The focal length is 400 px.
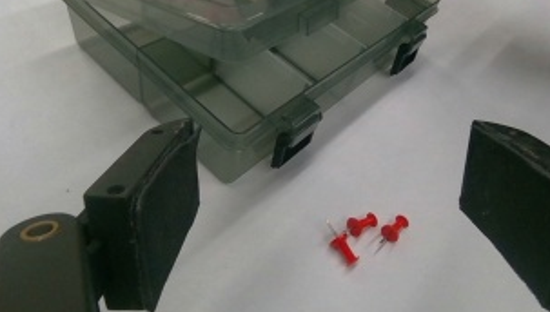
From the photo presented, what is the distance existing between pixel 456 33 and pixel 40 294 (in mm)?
339

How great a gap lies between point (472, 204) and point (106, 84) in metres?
0.187

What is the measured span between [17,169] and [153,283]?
13.2 cm

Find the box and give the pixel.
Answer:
(178, 86)

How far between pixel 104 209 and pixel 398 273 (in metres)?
0.146

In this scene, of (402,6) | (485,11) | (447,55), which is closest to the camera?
(402,6)

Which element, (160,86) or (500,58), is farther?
(500,58)

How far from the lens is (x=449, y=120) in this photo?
0.250 metres

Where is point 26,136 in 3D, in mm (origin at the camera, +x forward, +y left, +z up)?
(184, 114, 9)

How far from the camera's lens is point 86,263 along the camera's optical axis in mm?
63

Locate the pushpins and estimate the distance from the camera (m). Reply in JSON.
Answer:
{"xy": [356, 225], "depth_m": 0.183}

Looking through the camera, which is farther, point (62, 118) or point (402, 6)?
point (402, 6)

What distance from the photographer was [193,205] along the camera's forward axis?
101 millimetres

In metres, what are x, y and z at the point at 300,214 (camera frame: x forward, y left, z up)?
(0.187, -0.012, -0.028)

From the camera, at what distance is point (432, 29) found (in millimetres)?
310

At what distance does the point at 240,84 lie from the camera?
217 millimetres

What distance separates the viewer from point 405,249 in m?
0.188

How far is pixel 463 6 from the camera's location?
34.4cm

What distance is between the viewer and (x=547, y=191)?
0.236 ft
